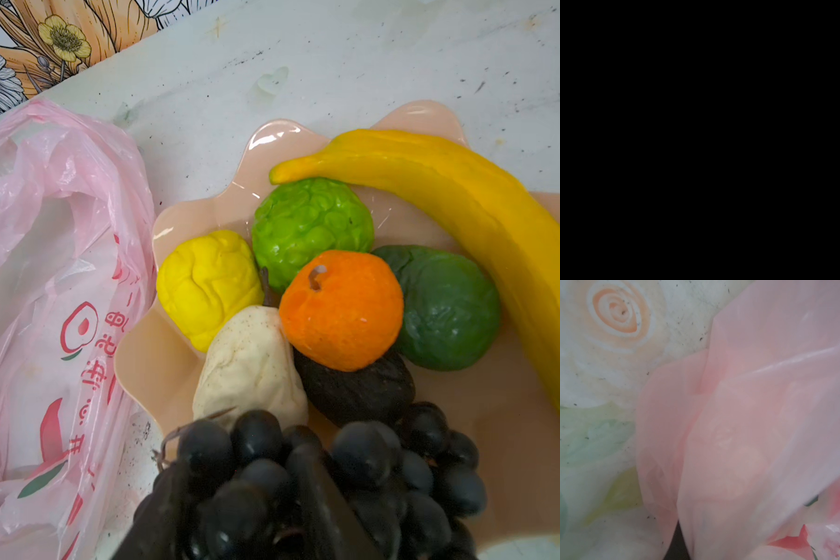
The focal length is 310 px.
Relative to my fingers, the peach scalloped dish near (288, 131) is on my right.
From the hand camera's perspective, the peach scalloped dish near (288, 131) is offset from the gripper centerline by 86 millimetres up.
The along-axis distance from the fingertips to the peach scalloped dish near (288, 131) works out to 176 millimetres.
